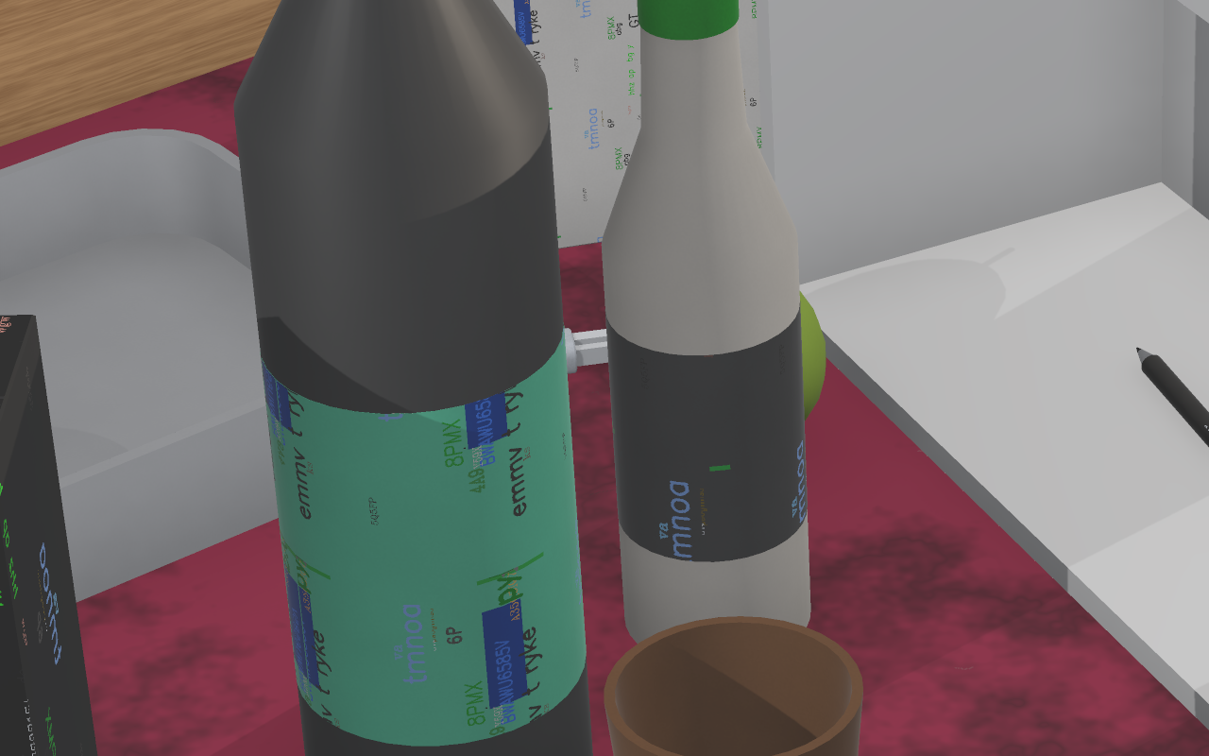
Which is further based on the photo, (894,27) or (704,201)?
(894,27)

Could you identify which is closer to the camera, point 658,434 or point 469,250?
point 469,250

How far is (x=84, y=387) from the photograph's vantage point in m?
1.540

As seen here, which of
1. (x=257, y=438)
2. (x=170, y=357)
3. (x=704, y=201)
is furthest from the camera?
(x=170, y=357)

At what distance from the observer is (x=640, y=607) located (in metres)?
1.381

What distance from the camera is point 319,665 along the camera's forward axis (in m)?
1.286

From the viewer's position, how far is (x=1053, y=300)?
1.542m

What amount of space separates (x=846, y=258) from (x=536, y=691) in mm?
327

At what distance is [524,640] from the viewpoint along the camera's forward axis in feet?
4.182

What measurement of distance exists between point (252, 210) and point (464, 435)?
0.285 ft

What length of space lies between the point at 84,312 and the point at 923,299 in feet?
0.999

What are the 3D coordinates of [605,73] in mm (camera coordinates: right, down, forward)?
(1, -110, 1579)

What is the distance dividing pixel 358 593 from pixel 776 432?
0.156m

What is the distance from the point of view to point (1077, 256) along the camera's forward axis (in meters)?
1.568

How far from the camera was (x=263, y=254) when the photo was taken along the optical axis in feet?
4.003

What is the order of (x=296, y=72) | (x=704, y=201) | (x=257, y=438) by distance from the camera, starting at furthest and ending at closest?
(x=257, y=438), (x=704, y=201), (x=296, y=72)

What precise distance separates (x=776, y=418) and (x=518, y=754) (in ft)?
0.444

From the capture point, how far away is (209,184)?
1.608 meters

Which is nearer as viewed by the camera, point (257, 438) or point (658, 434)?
point (658, 434)

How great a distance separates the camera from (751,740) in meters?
1.215

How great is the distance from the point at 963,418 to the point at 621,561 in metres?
0.134

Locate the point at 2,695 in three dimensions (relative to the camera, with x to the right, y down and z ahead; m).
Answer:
(-0.158, 0.083, 1.147)

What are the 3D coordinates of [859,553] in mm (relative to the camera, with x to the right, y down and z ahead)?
(83, 57, 1429)
